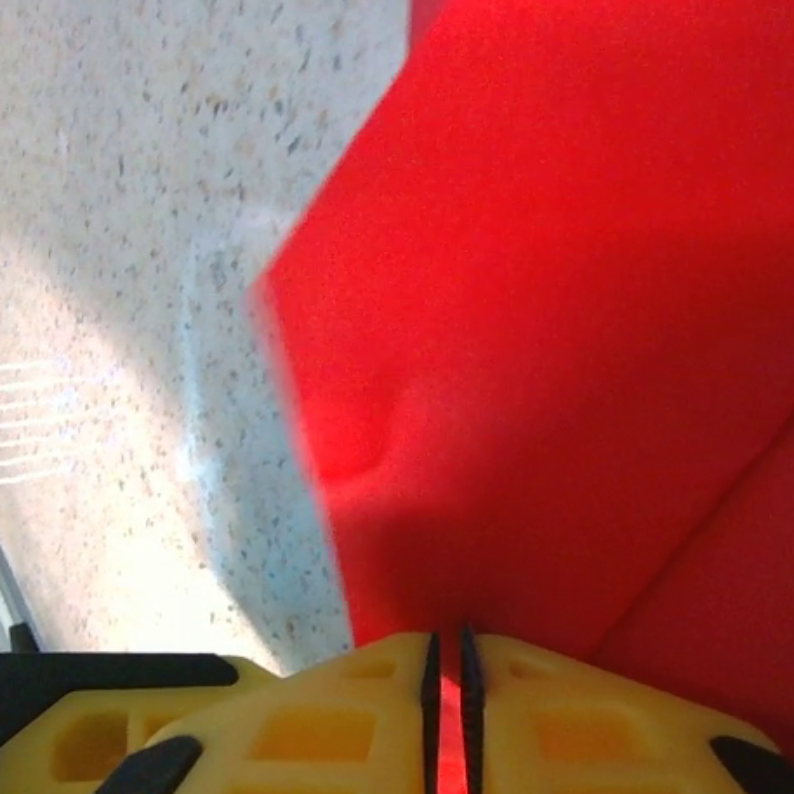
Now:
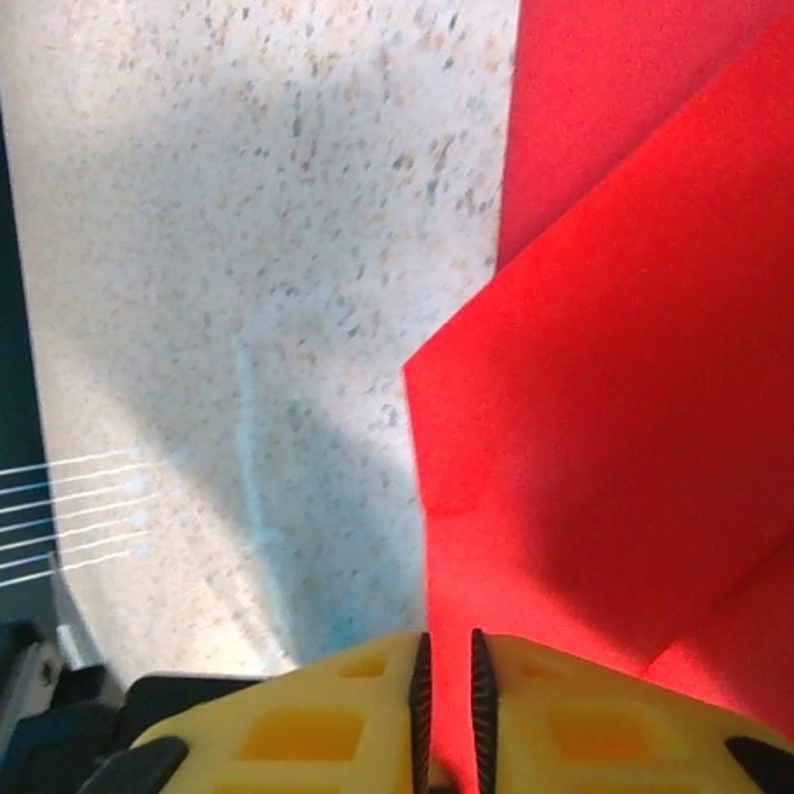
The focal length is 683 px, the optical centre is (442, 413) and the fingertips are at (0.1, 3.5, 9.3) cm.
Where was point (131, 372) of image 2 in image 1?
[41, 247]
